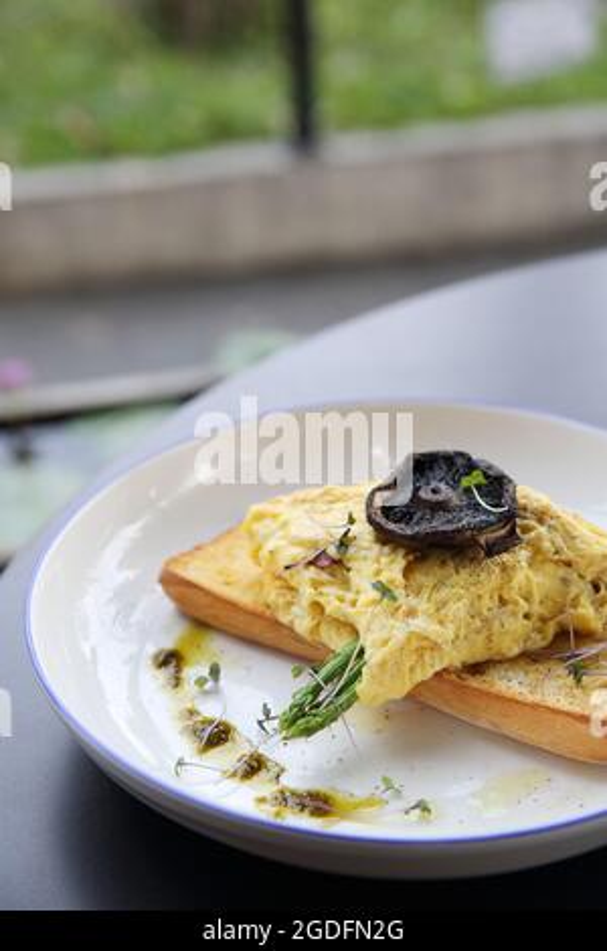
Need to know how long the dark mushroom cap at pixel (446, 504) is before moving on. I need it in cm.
Roughly 6.4 centimeters at its longest.

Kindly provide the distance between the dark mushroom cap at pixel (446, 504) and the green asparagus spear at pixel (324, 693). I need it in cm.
Somewhere around 9.7 centimeters.

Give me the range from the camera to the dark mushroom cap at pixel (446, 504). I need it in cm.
That's 90.0 centimeters.

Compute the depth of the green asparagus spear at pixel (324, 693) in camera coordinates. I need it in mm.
872 millimeters or so.

